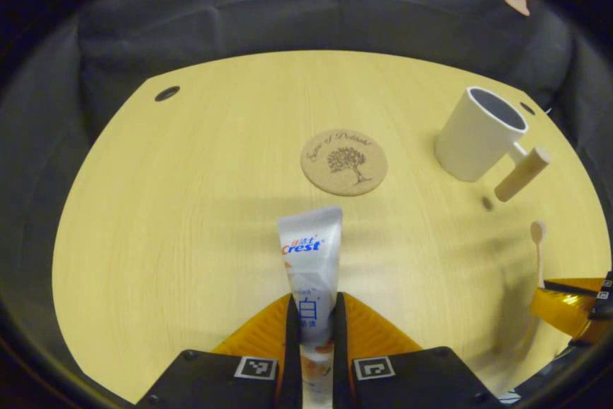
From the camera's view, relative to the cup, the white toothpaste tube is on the left.
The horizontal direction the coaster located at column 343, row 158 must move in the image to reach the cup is right.
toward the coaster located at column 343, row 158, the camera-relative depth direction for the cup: farther
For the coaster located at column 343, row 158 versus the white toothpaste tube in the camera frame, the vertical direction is up.
